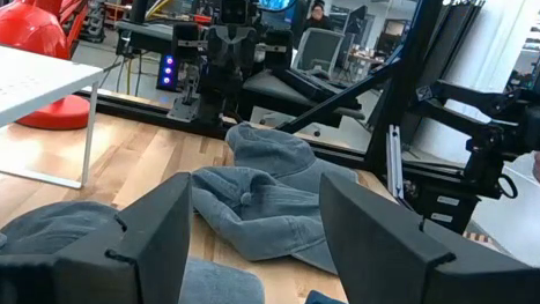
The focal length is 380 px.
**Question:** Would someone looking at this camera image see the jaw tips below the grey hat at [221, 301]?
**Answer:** No.

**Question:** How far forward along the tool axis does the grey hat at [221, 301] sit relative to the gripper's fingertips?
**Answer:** 14.4 cm.

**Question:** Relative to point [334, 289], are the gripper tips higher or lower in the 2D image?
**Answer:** Higher.

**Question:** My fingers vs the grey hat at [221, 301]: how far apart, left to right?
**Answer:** Left 1.2 cm.

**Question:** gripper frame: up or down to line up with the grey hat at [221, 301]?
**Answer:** Down.

